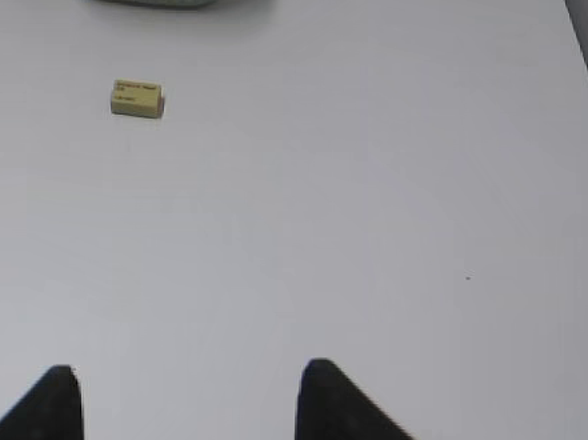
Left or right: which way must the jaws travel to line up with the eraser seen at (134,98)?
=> Left.
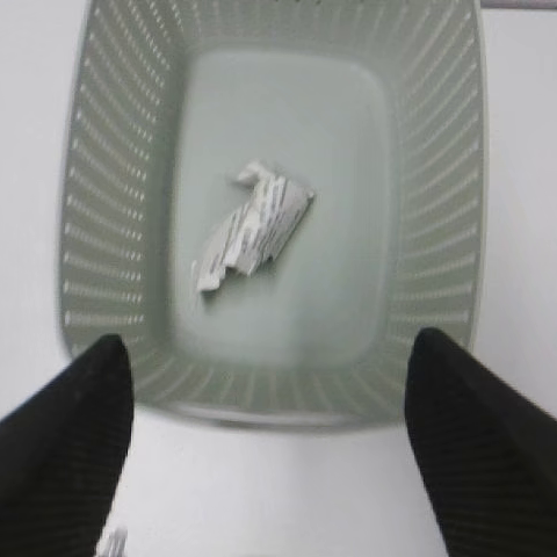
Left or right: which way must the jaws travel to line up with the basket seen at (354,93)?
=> Right.
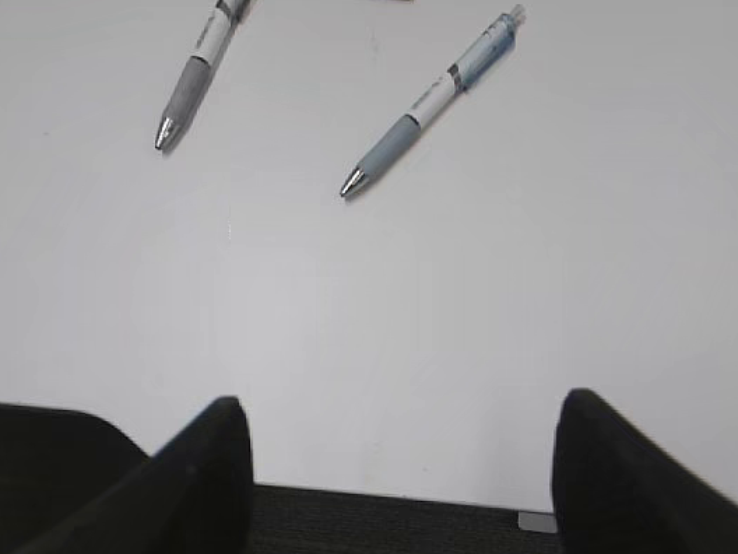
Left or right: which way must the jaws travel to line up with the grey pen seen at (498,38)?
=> Right.
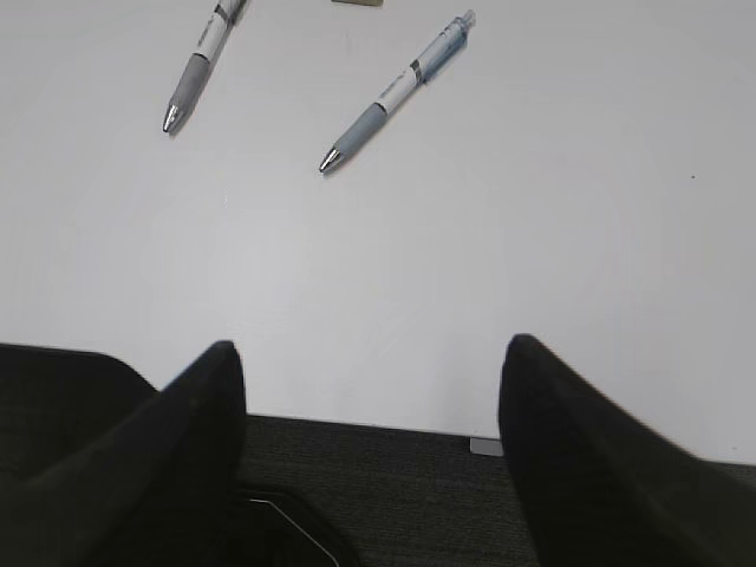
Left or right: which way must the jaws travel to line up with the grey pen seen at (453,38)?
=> Right.
